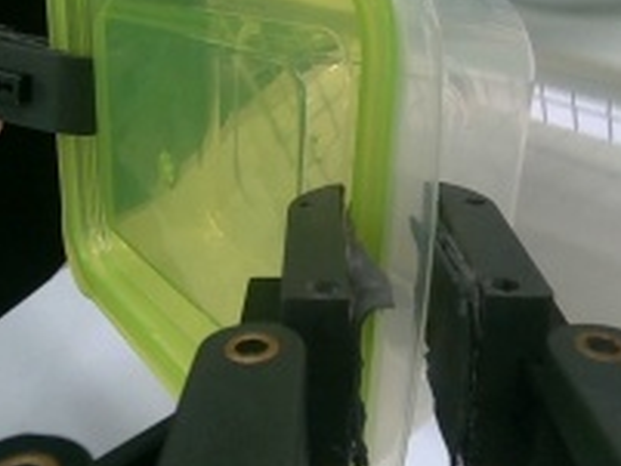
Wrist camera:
**Estimate how far from the lens the surface at (418, 242) is. In inches, please. Just the number.**
3.8

**Estimate how far from the lens the surface at (26, 47) is. In inches, please. Just the number.**
8.4

**Estimate how far from the lens the surface at (619, 69) is. In inches, please. Just the number.**
7.4

**Estimate how far from the lens the surface at (406, 174) is. In inches, please. Just the number.**
3.7

**Estimate how far from the lens the surface at (35, 368) is. In inches, please. Just the number.**
19.6

